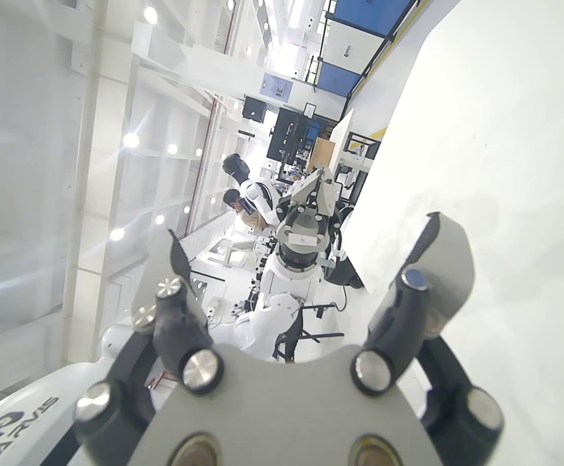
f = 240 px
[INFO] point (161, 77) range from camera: 12.7 ft.
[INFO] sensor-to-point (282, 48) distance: 16.2 ft.
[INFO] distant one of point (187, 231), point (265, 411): Point (187, 231).
